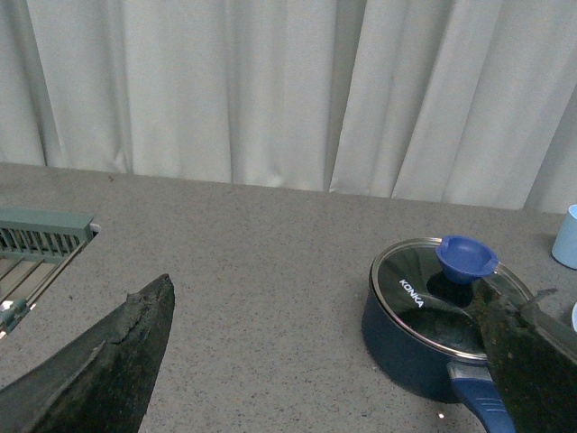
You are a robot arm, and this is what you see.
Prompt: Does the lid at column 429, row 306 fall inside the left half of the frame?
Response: no

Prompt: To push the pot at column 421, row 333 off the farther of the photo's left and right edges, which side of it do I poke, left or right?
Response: right

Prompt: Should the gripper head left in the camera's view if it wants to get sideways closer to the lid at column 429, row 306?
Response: no

